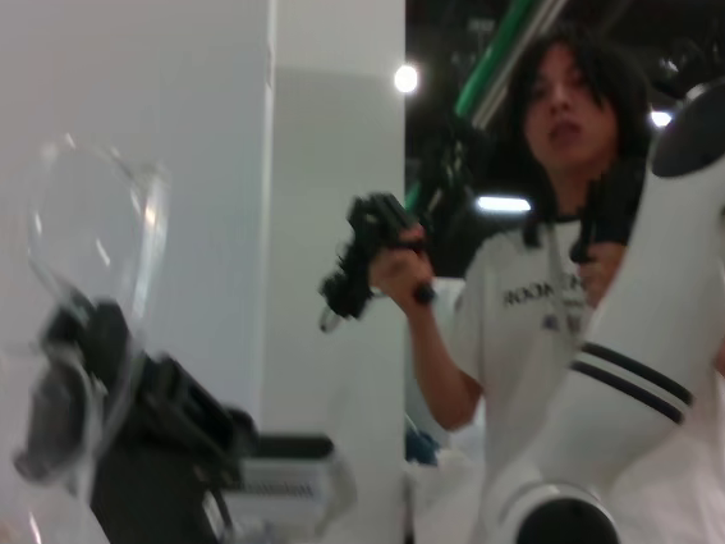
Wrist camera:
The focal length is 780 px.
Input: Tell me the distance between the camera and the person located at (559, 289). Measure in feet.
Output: approx. 3.7 feet
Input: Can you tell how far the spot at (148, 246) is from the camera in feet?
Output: approx. 2.5 feet
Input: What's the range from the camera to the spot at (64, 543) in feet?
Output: approx. 2.3 feet
